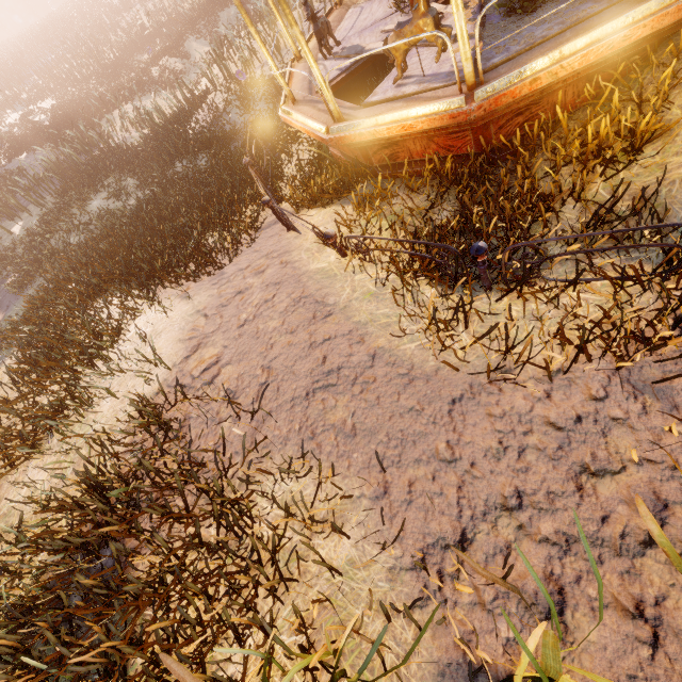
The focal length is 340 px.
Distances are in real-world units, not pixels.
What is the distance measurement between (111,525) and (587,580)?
3.78 metres

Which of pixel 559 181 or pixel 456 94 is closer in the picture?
pixel 559 181

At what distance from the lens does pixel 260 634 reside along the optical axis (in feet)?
8.00

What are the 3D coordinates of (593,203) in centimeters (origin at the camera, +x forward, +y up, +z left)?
(355, 144, -263)

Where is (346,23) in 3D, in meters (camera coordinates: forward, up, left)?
(7.18, 6.68, -0.12)

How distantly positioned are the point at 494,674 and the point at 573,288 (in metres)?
3.03

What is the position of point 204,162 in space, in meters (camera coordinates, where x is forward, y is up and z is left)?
(10.47, 5.48, 4.20)

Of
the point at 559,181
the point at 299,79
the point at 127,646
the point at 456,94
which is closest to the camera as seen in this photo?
the point at 127,646

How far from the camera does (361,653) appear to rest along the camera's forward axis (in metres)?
2.22

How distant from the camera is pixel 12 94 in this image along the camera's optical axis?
26.2 meters

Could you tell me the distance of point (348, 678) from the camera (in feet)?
6.77

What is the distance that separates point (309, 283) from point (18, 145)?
2613 centimetres

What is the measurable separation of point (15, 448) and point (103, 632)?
3270mm

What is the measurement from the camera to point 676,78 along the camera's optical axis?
3.41 metres

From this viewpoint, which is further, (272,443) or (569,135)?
(569,135)

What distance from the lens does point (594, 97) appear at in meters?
3.97

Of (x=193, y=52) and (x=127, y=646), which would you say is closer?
(x=127, y=646)

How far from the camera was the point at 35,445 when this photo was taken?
15.4ft

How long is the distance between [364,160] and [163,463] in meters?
5.25

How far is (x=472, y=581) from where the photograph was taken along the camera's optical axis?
2.22 metres

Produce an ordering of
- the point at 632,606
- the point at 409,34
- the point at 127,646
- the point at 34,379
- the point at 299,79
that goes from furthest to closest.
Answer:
the point at 299,79 > the point at 34,379 > the point at 409,34 > the point at 127,646 > the point at 632,606

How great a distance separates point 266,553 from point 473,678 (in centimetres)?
159

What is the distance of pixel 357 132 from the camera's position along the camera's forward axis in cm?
459
